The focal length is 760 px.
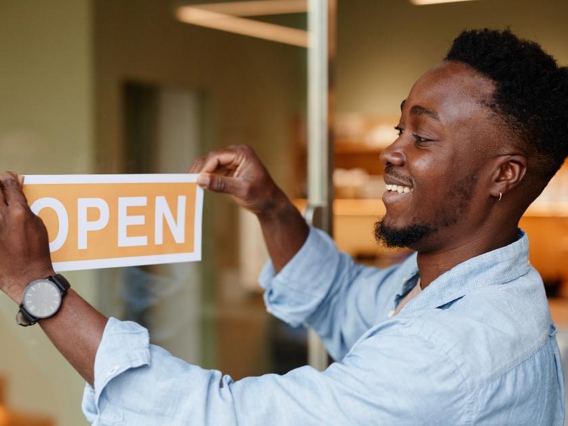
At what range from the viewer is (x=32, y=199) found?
1048 millimetres

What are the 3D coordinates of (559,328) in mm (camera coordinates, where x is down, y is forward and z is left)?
(605, 4007, -1440)

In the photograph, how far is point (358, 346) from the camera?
103 cm

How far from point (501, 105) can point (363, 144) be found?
4.67 metres

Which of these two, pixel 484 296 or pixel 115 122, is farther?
pixel 115 122

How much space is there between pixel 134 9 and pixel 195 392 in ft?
3.55

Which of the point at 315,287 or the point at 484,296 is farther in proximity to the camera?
the point at 315,287

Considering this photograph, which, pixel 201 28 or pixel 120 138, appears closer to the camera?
pixel 120 138

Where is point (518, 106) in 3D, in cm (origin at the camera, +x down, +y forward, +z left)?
(-16, 118, -36)

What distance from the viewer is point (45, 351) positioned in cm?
132

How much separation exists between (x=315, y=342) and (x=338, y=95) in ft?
12.8

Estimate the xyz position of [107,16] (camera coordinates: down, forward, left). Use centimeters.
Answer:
(-40, 153, 36)

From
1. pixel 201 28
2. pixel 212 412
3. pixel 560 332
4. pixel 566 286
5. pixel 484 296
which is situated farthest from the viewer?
pixel 566 286

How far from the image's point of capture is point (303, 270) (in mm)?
1564

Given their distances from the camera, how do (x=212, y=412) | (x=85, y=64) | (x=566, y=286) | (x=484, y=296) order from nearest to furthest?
(x=212, y=412), (x=484, y=296), (x=85, y=64), (x=566, y=286)

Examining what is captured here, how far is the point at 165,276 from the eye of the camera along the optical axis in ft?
5.37

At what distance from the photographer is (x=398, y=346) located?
0.98m

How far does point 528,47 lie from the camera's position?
1236 mm

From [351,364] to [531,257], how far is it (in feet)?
16.9

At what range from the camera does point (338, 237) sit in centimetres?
623

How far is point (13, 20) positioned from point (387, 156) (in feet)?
2.15

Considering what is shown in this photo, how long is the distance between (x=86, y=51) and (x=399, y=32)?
4.50 meters

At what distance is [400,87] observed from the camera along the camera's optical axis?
5.72m
